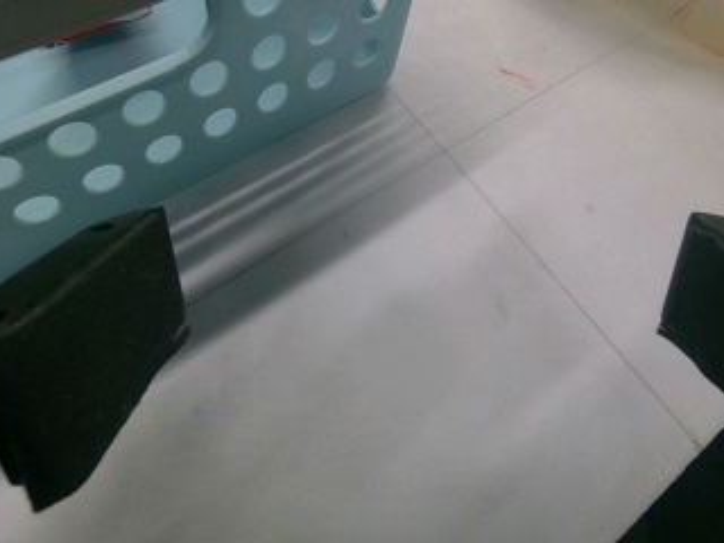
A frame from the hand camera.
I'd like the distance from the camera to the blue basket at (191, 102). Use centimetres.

around 10.9 centimetres

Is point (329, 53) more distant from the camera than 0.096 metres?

yep

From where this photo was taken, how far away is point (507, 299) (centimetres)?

around 13.2 centimetres

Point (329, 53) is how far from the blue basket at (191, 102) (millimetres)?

around 37 millimetres

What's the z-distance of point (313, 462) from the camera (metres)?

around 0.113 metres

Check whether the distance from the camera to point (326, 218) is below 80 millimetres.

nope

